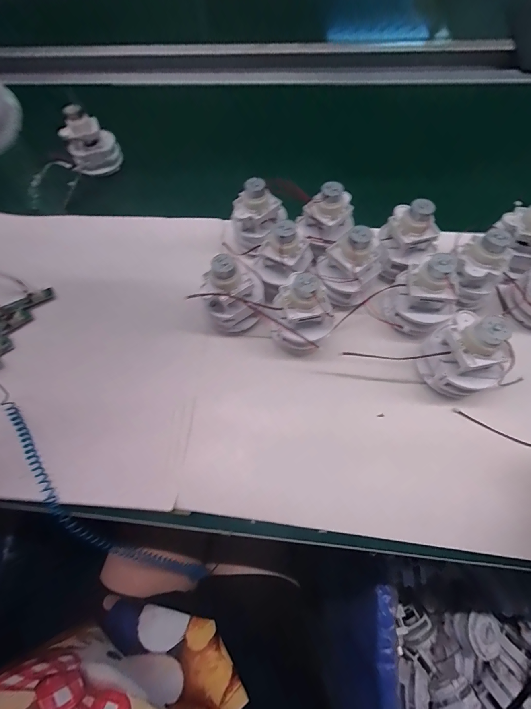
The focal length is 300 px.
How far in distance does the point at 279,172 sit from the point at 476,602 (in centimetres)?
107.2

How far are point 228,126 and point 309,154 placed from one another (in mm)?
217

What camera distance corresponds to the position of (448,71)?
66.6 cm

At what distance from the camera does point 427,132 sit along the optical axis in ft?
2.441

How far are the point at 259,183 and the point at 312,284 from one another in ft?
0.498

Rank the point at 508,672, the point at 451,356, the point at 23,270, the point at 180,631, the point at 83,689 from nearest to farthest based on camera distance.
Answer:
1. the point at 83,689
2. the point at 451,356
3. the point at 180,631
4. the point at 23,270
5. the point at 508,672

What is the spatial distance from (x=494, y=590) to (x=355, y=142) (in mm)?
992

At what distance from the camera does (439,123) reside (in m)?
0.733

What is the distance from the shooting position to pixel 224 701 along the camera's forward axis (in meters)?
0.283

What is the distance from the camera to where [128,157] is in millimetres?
643

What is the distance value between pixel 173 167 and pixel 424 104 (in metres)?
0.622

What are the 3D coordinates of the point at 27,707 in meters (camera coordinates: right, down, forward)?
(-0.143, 0.213, 0.179)

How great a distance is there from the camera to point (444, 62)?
2.211 ft

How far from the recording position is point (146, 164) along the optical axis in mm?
702

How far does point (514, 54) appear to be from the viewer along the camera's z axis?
25.77 inches

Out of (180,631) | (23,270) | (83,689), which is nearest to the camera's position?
(83,689)

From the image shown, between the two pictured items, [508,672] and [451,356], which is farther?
[508,672]

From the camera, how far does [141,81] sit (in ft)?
2.075

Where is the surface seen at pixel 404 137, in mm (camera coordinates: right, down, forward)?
(348, -544, 742)

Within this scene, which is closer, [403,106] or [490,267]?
[490,267]

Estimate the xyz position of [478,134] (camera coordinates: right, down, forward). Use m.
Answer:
(0.551, -0.566, 0.764)

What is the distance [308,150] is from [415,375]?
2.351ft

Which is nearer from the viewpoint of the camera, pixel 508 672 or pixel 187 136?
pixel 508 672
